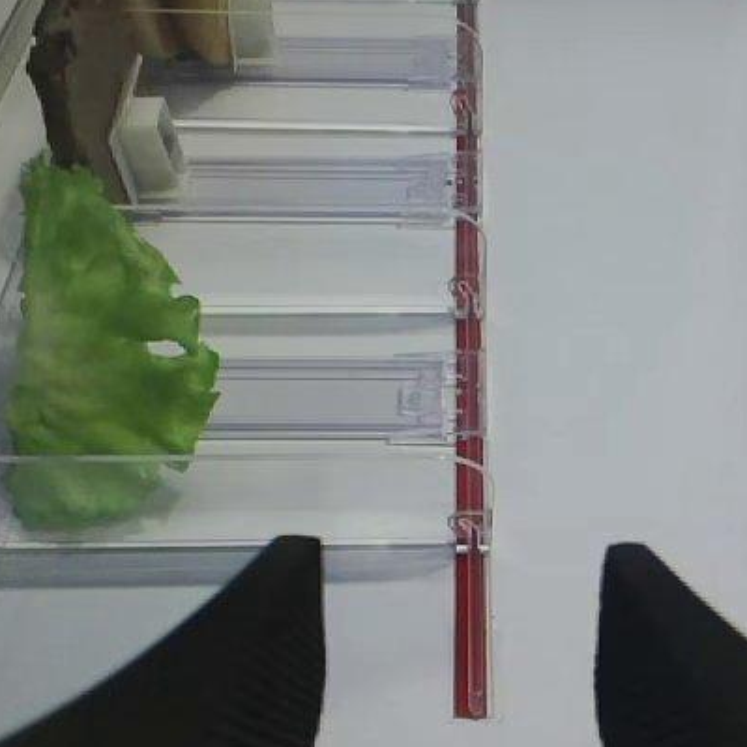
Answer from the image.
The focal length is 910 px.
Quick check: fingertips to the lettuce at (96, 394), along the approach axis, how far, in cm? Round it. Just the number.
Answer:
17
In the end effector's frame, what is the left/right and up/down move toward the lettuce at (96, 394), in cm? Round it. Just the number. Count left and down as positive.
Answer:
12, 4
